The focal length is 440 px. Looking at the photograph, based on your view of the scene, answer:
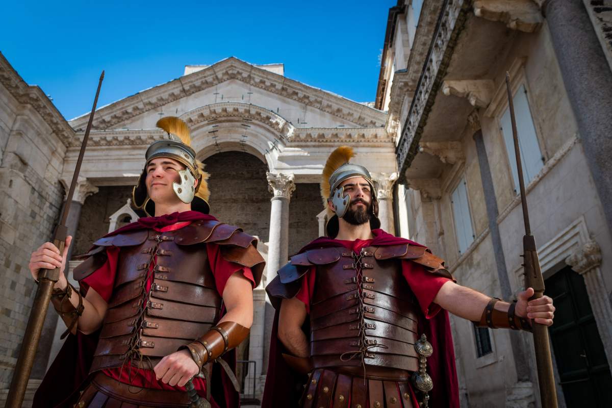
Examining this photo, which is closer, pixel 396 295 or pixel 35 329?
pixel 35 329

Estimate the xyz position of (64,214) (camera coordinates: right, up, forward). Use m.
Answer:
(-1.44, -0.06, 2.62)

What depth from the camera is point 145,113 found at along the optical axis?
17.8 metres

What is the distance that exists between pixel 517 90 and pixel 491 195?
1.91m

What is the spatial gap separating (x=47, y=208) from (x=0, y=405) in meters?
6.45

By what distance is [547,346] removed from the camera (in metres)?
2.25

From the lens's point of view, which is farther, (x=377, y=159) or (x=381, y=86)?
(x=381, y=86)

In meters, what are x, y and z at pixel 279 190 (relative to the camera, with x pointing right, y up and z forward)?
(-0.98, 0.48, 16.14)

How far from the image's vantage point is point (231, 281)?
275 centimetres

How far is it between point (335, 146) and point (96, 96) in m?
13.9

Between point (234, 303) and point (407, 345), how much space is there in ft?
3.92

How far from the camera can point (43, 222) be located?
50.4 feet

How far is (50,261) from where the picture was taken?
243 centimetres

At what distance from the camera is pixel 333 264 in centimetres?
326

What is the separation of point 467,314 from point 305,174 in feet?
45.2

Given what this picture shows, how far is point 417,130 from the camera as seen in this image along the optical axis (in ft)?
29.5

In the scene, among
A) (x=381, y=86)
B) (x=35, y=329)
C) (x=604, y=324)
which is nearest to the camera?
(x=35, y=329)

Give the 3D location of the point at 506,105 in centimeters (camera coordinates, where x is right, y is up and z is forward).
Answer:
(347, 170, 761)

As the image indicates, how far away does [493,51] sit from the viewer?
7367 mm

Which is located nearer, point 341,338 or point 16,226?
point 341,338

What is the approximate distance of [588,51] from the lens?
509 centimetres

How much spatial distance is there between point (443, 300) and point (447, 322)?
45 centimetres

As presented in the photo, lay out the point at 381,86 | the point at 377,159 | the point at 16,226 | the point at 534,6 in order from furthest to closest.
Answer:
1. the point at 381,86
2. the point at 377,159
3. the point at 16,226
4. the point at 534,6
